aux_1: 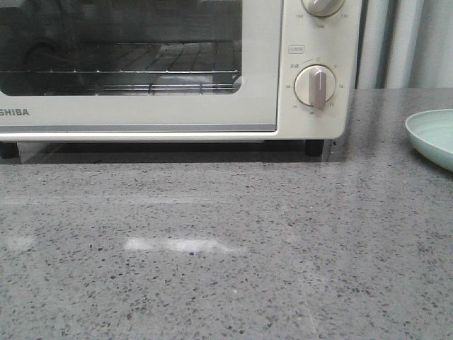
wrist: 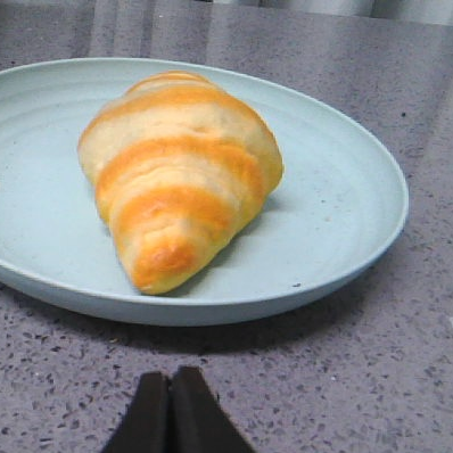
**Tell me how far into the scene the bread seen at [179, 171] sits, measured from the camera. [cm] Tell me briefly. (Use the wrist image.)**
Depth: 20.4 cm.

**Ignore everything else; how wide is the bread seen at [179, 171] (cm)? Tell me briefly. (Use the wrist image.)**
Roughly 7.7 cm.

